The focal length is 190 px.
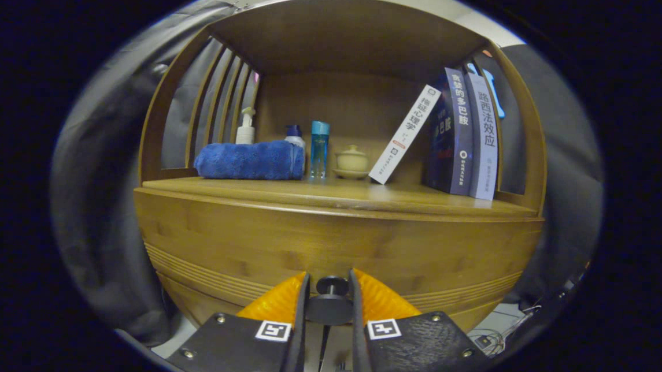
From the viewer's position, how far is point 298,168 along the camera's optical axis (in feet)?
0.947

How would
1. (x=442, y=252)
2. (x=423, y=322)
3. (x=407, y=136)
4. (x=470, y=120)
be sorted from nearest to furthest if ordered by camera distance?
(x=423, y=322) < (x=442, y=252) < (x=470, y=120) < (x=407, y=136)

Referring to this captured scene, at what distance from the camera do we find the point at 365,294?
10.2 cm

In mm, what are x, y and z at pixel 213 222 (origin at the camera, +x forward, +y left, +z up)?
(157, 115, -38)

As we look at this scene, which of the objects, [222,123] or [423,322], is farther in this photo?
[222,123]

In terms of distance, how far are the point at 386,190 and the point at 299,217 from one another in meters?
0.127

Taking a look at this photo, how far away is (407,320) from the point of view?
59 millimetres

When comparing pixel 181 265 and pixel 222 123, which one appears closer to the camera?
pixel 181 265

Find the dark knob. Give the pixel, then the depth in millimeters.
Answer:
(331, 301), 99 millimeters

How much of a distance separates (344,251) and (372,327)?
9.3 centimetres

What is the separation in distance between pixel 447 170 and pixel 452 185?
0.036 meters

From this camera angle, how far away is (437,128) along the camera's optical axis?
1.076 feet

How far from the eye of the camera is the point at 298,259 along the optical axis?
15.3cm

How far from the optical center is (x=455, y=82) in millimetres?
225

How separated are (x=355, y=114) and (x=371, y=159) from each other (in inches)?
5.72

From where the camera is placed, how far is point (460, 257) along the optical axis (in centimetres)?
14.6

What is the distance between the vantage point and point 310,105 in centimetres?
47.8

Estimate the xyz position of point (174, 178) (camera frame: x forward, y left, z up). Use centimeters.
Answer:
(22.5, 24.9, 2.1)

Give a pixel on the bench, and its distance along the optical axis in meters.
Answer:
(339, 197), 0.157 meters
